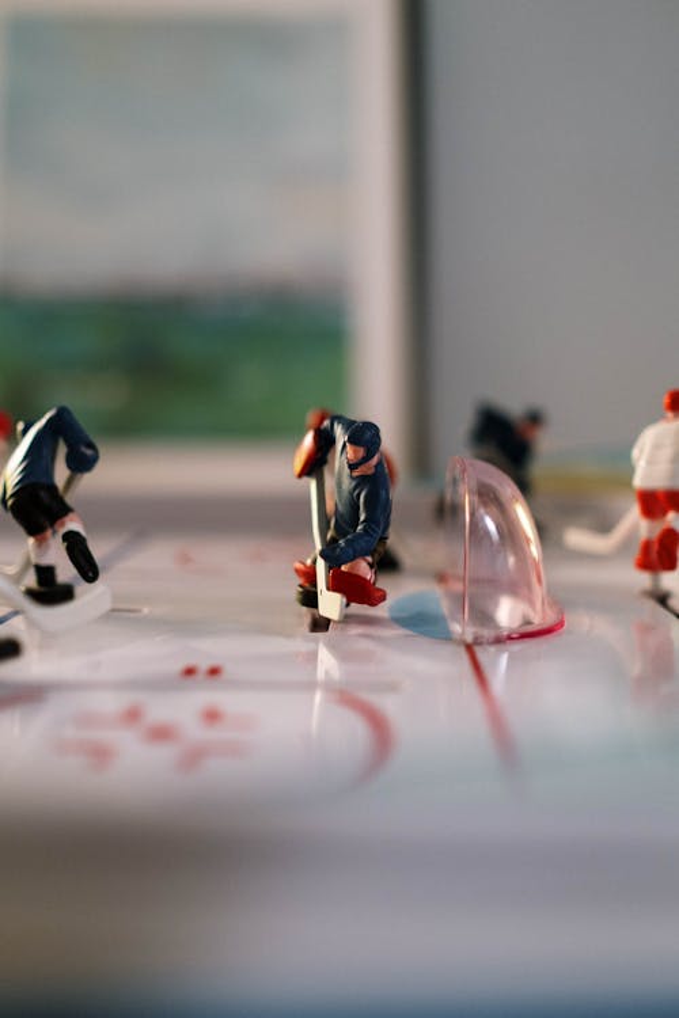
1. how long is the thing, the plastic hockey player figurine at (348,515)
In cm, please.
I'd say 5.5 centimeters.
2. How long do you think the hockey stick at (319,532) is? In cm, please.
Around 4.4 centimeters, longest side.
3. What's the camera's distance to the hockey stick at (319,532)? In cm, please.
Roughly 36.7 centimeters.
